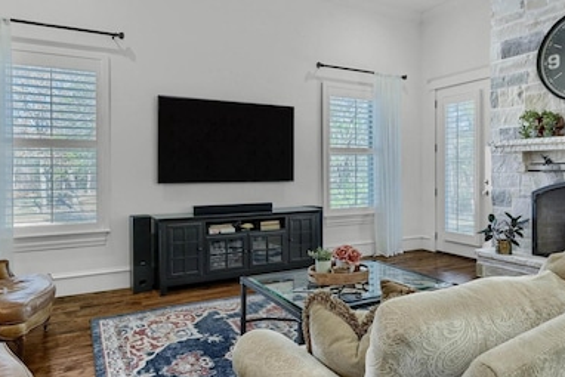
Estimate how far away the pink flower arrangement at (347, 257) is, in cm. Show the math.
Endpoints: (333, 255), (362, 255)
Real span ≈ 18.2 cm
Span in the image = 362 − 333 = 29 px
Focal length ≈ 440 px
Distance = focal length × real span ÷ span in the image = 440 × 18.2 ÷ 29 = 276.1 cm
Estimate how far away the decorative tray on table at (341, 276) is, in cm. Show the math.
Endpoints: (309, 279), (368, 275)
Real span ≈ 37.0 cm
Span in the image = √((368 − 309)² + (279 − 275)²) = 59 px
Distance = focal length × real span ÷ span in the image = 440 × 37.0 ÷ 59 = 275.9 cm
